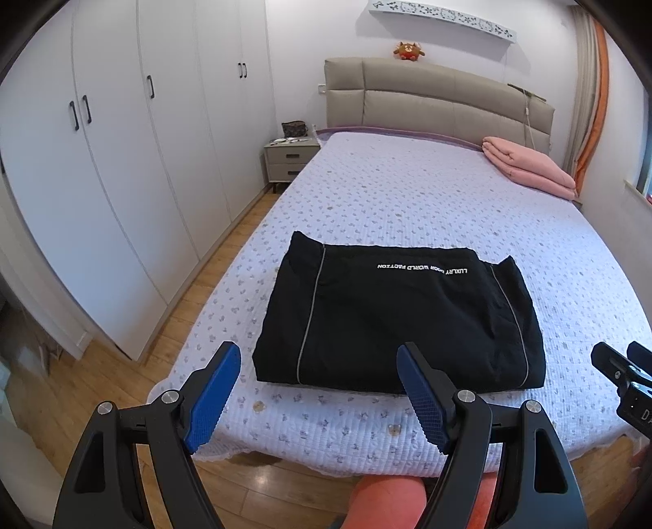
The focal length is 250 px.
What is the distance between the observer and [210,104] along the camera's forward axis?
1103mm

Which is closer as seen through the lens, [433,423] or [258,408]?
[433,423]

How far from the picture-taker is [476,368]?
33.7 centimetres

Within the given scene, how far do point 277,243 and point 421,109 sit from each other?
147.9 cm

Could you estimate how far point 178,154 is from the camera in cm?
102.5

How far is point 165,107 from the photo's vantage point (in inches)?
32.34

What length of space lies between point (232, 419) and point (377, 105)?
187.4cm

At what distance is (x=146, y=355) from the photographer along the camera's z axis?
1.070 m

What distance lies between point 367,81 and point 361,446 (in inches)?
76.11

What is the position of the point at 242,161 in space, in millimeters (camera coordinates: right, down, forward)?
(-553, -835, 1582)

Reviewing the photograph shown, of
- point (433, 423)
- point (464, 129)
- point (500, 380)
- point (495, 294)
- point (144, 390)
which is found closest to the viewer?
point (433, 423)

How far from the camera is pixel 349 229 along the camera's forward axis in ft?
2.430

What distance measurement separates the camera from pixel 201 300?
1.308m

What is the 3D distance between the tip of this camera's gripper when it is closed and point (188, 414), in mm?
78

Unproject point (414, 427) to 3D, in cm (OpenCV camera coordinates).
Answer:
(15.7, 24.9, 35.3)

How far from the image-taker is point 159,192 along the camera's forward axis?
98.5cm

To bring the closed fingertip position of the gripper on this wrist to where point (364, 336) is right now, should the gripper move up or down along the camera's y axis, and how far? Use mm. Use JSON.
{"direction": "down", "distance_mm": 54}

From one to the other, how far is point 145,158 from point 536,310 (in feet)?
5.065

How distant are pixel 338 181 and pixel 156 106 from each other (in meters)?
0.947

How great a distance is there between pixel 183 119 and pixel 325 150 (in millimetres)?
811

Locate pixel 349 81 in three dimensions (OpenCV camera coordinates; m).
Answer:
(0.198, -1.393, 1.360)

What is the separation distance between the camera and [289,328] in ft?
1.324

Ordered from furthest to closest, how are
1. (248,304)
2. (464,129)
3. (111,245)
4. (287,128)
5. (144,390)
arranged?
(287,128) → (464,129) → (144,390) → (111,245) → (248,304)

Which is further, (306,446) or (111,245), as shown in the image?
(111,245)

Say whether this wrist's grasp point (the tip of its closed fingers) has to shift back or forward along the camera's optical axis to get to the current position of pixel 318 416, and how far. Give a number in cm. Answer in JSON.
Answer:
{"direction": "forward", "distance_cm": 24.9}

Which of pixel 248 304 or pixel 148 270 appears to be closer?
pixel 248 304

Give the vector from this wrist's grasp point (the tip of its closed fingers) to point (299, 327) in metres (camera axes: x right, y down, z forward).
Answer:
(-0.035, 0.043, 0.274)
